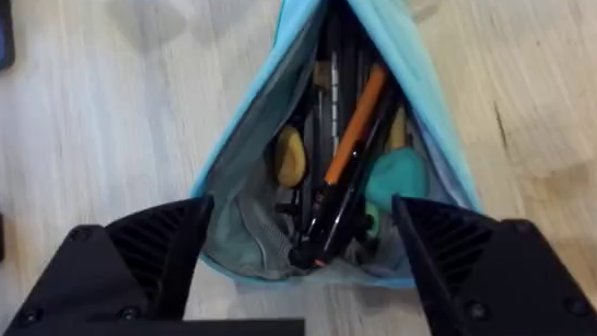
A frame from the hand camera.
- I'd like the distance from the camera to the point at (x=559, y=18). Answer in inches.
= 9.9
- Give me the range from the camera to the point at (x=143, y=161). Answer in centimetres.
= 31.9
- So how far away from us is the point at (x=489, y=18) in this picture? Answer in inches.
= 10.3
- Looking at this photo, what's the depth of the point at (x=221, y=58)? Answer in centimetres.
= 31.1
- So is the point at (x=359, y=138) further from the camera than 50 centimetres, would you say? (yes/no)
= no
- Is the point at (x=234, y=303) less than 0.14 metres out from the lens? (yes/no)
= no
